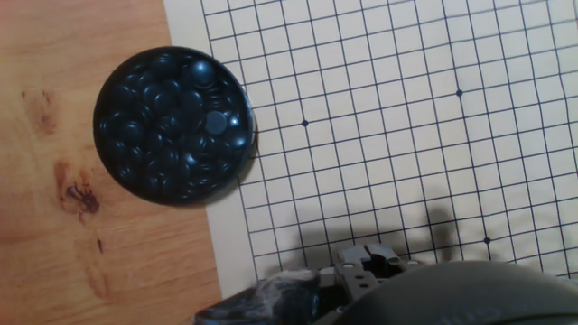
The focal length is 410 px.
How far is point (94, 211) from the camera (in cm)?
38.2
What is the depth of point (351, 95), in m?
0.373
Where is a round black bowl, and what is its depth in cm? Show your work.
Pixel: (173, 123)
Edge pixels: (133, 57), (211, 194)
Span in the image = sqrt((211 - 133)^2 + (194 - 57)^2) = 158 px
Actual span: about 12.9 cm
Depth = focal length * actual span / span in the image = 410 * 12.9 / 158 = 33.5 cm
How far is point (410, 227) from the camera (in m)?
0.376
